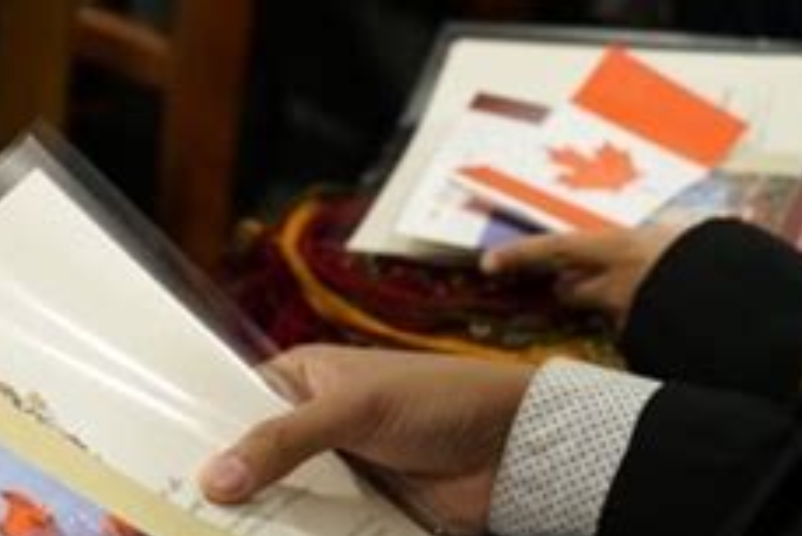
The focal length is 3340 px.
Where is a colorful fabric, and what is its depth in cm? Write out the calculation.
Pixel: (397, 296)
Edge pixels: (232, 257), (614, 348)
Size in the image = sqrt((614 - 232)^2 + (348 - 257)^2) = 393 px
True size ≈ 19.0 cm
Depth = focal length * true size / size in the image = 3340 * 19.0 / 393 = 161.5 cm
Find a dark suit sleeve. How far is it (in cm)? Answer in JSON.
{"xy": [684, 485], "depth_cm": 137.3}
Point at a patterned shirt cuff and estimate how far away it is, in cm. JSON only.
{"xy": [565, 457], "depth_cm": 140.0}
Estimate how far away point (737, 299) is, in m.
1.486
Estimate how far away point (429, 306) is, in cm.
160.6
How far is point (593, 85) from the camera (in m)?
1.753
